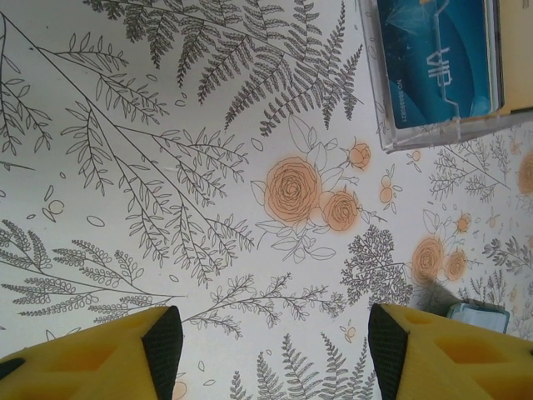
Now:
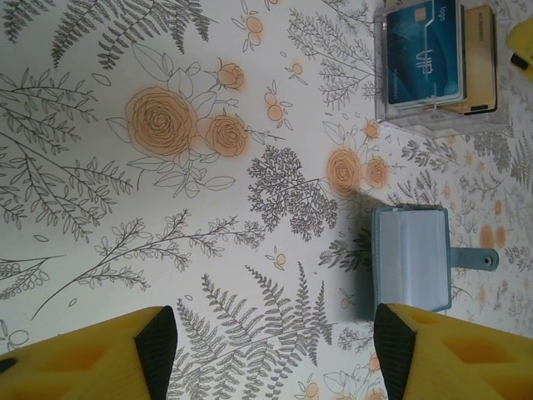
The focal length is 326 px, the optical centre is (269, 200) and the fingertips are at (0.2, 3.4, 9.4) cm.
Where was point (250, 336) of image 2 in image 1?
[306, 397]
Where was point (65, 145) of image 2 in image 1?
[213, 199]
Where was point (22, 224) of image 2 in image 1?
[164, 264]
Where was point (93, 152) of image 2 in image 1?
[233, 209]
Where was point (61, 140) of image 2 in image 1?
[211, 194]
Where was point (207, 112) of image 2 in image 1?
[331, 186]
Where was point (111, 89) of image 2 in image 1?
[261, 154]
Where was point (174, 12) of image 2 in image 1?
[330, 90]
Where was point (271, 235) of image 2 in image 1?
[349, 308]
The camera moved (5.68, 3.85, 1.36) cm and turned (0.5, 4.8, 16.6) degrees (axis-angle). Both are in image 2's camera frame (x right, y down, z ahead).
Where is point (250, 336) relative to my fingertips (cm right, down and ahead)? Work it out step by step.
Match in image 1: (306, 397)
Lens distortion: small
With the camera's turn undone = (306, 397) rotated by (-0.5, -4.8, -16.6) degrees = (334, 383)
Disparity in x = 334 − 250 = 84 px
Pixels from centre = 334 − 269 = 65 px
Depth = (focal length × move right − pixels from centre × move ahead) ÷ disparity = (326 × 5.68 − 65 × 1.36) ÷ 84 = (1851.68 − 88.4) ÷ 84 = 1763.28 ÷ 84 = 21.0 cm
Right of the camera = (x − centre x) × depth ÷ focal length = (250 − 269) × 21.0 ÷ 326 = -1.2 cm
Down from the camera = (y − centre y) × depth ÷ focal length = (336 − 200) × 21.0 ÷ 326 = 8.8 cm
From the fingertips = (right, down, depth) − fingertips = (-1.2, 8.8, 21.0) − (0.2, 3.4, 9.4) = (-1.4, 5.4, 11.6) cm
Between the fingers? no
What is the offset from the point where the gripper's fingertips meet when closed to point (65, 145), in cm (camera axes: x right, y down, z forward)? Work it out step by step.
Match in image 1: (213, 199)
Lens distortion: small
With the camera's turn undone = (213, 199) rotated by (-0.5, -4.8, -16.6) degrees = (187, 222)
Disparity in x = 187 − 65 = 122 px
Pixels from centre = 187 − 269 = -82 px
Depth = (focal length × move right − pixels from centre × move ahead) ÷ disparity = (326 × 5.68 − (-82) × 1.36) ÷ 122 = (1851.68 − (-111.52)) ÷ 122 = 1963.2 ÷ 122 = 16.1 cm
Right of the camera ≈ -10.2 cm
Down from the camera ≈ -2.8 cm
From the fingertips = (right, down, depth) − fingertips = (-10.2, -2.8, 16.1) − (0.2, 3.4, 9.4) = (-10.4, -6.2, 6.7) cm
Between the fingers? no
